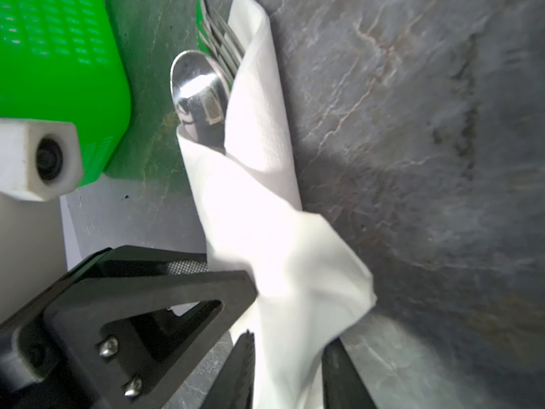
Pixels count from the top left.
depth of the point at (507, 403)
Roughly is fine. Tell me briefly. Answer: Its depth is about 8 centimeters.
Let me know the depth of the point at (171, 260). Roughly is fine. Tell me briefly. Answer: Depth: 15 centimeters.
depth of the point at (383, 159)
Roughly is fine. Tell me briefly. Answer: About 9 centimeters from the camera.
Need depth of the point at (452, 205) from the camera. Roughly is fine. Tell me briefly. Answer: About 8 centimeters.
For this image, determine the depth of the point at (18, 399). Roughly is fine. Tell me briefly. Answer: Roughly 11 centimeters from the viewpoint.
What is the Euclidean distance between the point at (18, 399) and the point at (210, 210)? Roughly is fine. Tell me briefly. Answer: My estimate is 9 centimeters.
